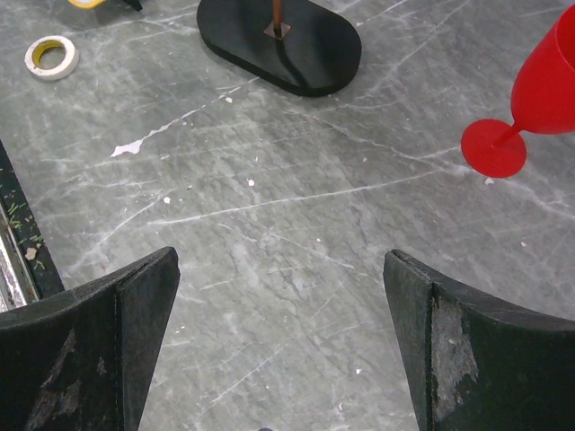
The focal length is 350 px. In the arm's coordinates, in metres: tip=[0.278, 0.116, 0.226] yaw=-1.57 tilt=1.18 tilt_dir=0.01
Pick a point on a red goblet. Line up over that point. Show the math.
Red goblet: pixel (494, 148)
Going straight down, the gripper lands at: (293, 293)
Offset right in the picture ≈ 0.229 m
Offset up in the picture ≈ 0.162 m
Picture right, in the arm's axes = (cos(yaw), sin(yaw)) = (cos(-1.57), sin(-1.57)) = (0.001, -1.000)
Picture up, in the arm's axes = (-sin(yaw), cos(yaw)) = (1.000, 0.001)
Move = offset right × picture right + offset up × picture up = 0.229 × (0.001, -1.000) + 0.162 × (1.000, 0.001) = (0.162, -0.229) m
Target = tip + move = (0.278, 0.116) + (0.162, -0.229) = (0.440, -0.113) m
Distance to move = √(0.162² + (-0.229)²) = 0.281 m
Lined up before the move (within 0.02 m)? 0.281 ≥ 0.02, so no
